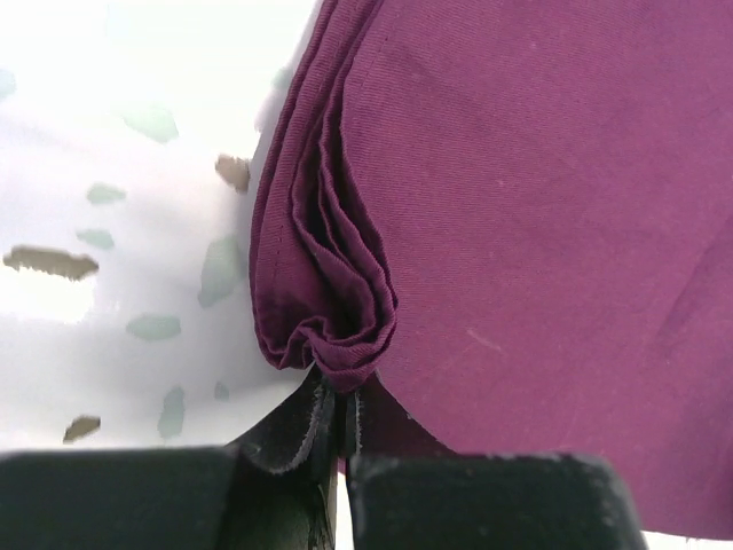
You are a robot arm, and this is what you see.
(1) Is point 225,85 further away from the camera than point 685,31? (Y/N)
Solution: N
